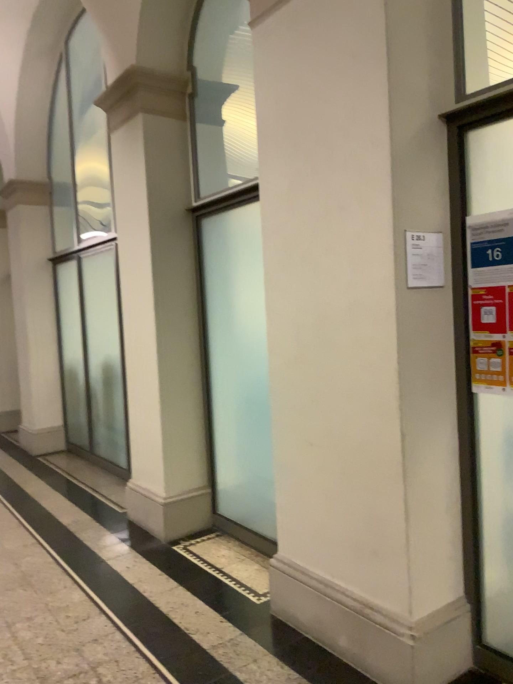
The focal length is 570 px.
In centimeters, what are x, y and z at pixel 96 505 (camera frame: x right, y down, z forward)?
(-124, 133, 444)

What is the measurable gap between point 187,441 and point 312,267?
6.18 ft

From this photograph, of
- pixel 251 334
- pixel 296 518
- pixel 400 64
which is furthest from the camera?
pixel 251 334

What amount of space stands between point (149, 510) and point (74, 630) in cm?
120

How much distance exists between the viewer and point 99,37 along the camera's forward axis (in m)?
3.89

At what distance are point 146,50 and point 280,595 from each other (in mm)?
3405

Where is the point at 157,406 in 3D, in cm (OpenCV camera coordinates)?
(-65, 48, 381)

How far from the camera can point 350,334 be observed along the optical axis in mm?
2299

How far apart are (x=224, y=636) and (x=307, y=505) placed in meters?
0.70

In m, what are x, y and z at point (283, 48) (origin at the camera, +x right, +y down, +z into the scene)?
(0.12, -1.27, 2.52)

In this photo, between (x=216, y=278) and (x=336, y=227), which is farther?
(x=216, y=278)

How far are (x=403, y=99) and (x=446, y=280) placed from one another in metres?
0.70

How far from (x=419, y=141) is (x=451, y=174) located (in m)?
0.18

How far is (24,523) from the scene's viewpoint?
4121mm

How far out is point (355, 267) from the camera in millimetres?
2246

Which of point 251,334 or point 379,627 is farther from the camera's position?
point 251,334

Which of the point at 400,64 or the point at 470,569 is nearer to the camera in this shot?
the point at 400,64

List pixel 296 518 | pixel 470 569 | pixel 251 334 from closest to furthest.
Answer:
pixel 470 569
pixel 296 518
pixel 251 334

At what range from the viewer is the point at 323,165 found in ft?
7.70

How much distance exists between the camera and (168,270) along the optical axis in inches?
151

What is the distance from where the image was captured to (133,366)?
13.3 feet

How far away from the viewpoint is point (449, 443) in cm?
222

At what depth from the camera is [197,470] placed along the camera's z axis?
3.92m
